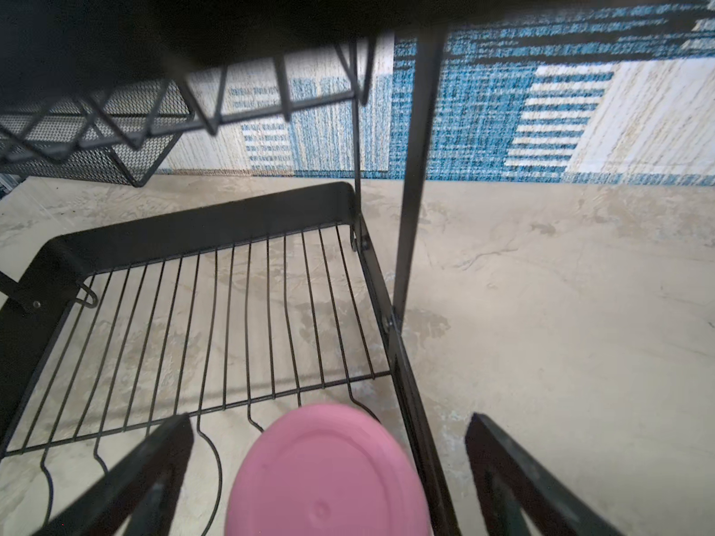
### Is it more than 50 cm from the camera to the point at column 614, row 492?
no

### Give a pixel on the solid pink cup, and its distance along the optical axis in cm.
column 326, row 474, 9.2 cm

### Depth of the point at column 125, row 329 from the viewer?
roughly 25.6 cm

